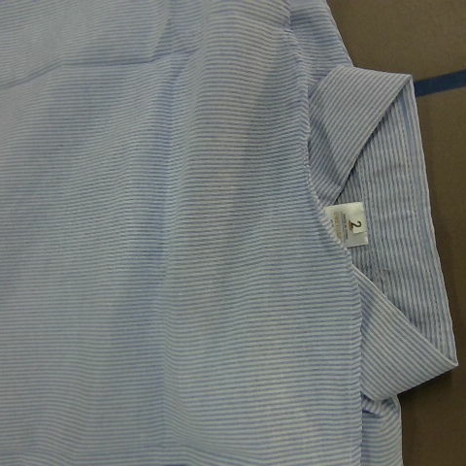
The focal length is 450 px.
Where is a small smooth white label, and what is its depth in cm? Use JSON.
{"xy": [349, 217], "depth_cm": 26.5}
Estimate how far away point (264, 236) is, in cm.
26.8
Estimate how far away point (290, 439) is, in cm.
24.3
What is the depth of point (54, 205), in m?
0.319
